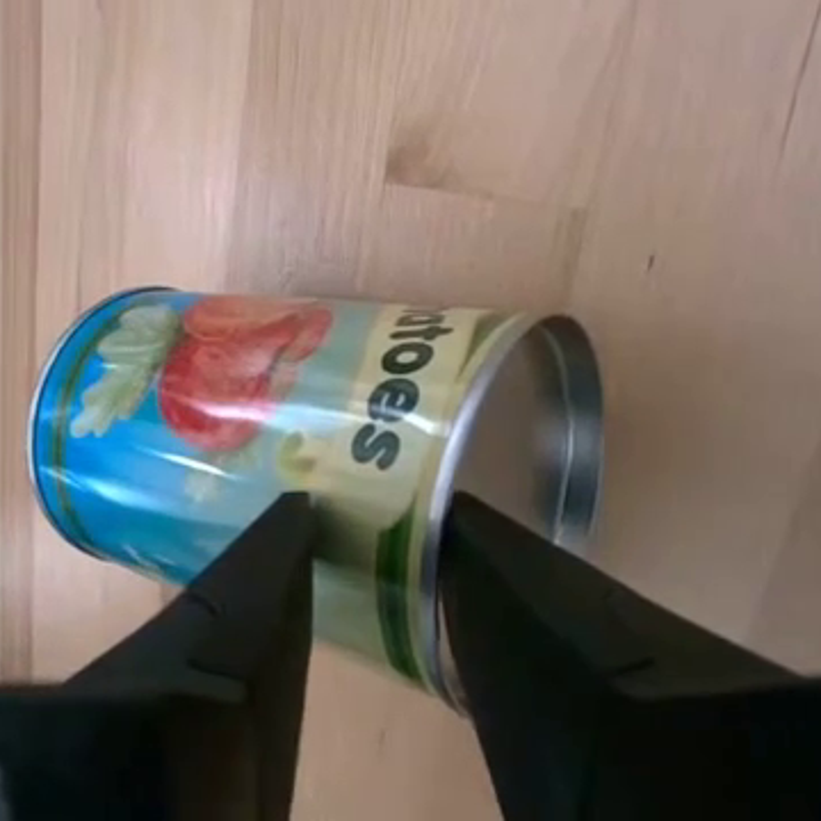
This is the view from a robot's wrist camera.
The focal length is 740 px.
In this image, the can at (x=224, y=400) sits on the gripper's left.
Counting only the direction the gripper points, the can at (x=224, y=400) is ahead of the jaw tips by 2 cm.
